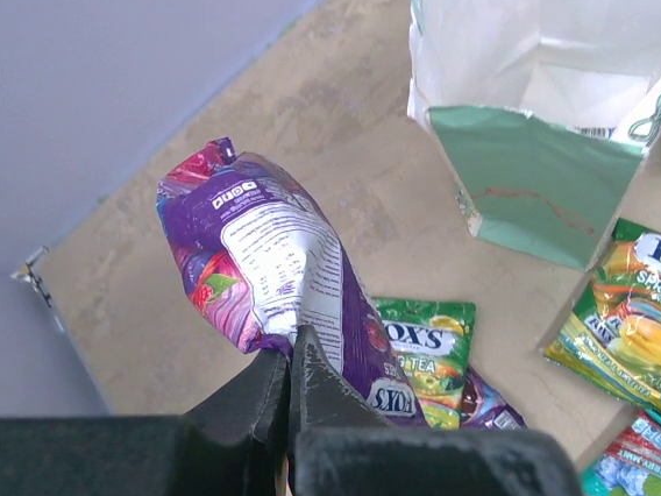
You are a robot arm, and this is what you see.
purple candy packet (x, y): (279,277)
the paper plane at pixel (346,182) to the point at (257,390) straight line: not found
